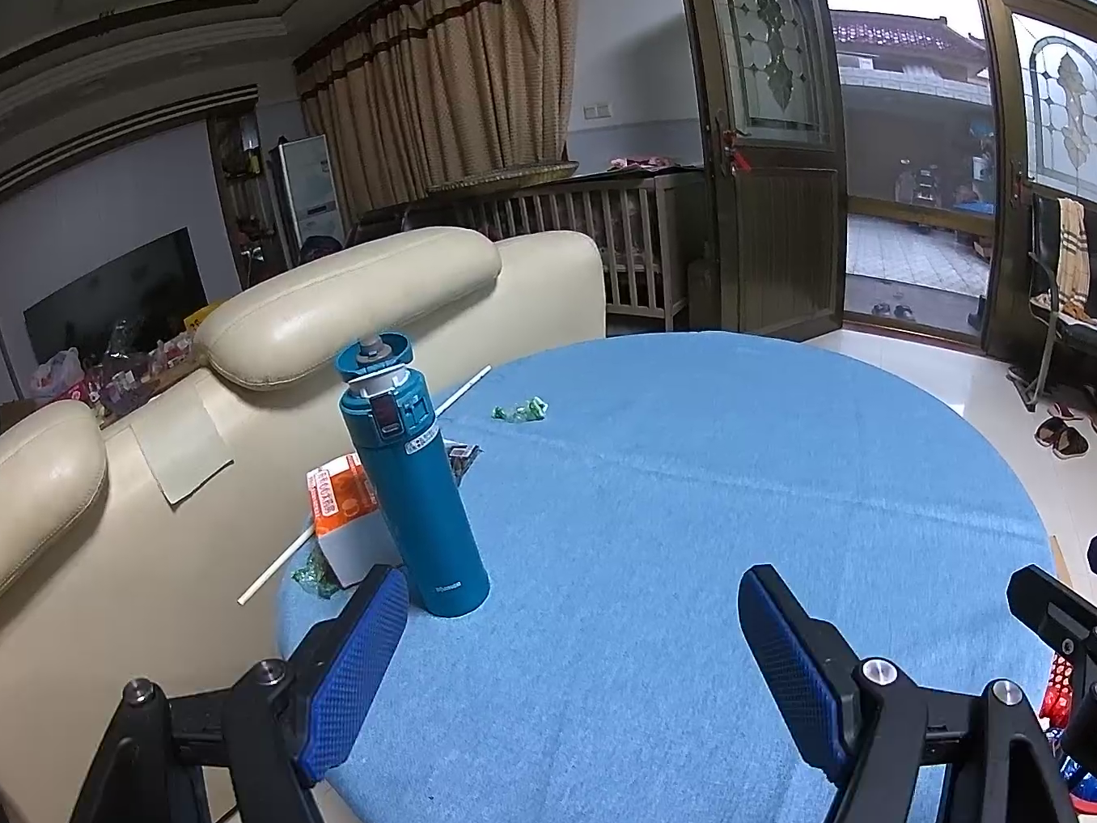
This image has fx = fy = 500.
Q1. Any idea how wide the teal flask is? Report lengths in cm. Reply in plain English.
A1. It measures about 5.6 centimetres.

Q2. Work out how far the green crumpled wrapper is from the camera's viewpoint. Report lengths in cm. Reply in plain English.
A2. About 66.9 centimetres.

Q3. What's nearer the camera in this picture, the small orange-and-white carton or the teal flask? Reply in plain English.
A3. It looks like the teal flask is nearer.

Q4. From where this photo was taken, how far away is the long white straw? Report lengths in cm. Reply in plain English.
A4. I'd say 75.8 centimetres.

